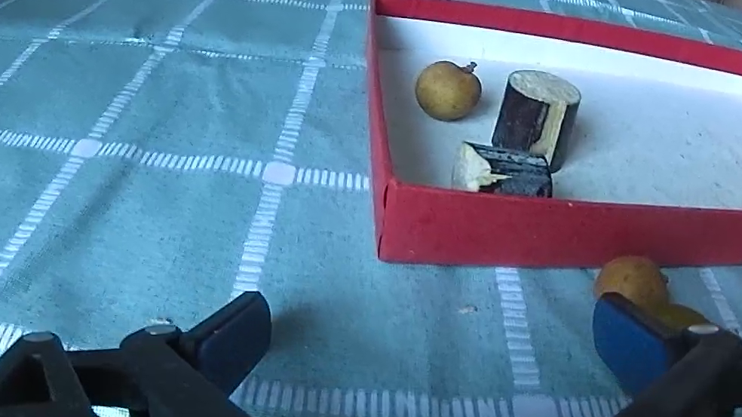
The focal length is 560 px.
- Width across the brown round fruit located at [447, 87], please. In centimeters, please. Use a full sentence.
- The physical width of the brown round fruit located at [447, 87] comes out to 3.2 centimetres.
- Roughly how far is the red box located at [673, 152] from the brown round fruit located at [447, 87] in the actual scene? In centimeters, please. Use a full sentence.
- The distance from the red box located at [673, 152] to the brown round fruit located at [447, 87] is 13.5 centimetres.
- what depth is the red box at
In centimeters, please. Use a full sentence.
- Measured from the camera, the red box is 29.4 centimetres away.
